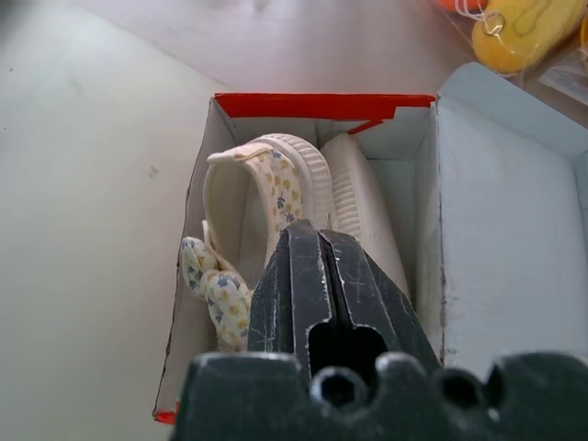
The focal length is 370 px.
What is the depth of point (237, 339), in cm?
17.9
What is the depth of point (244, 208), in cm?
21.6
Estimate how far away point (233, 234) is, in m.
0.213
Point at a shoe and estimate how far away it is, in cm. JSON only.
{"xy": [360, 206], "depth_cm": 20.2}
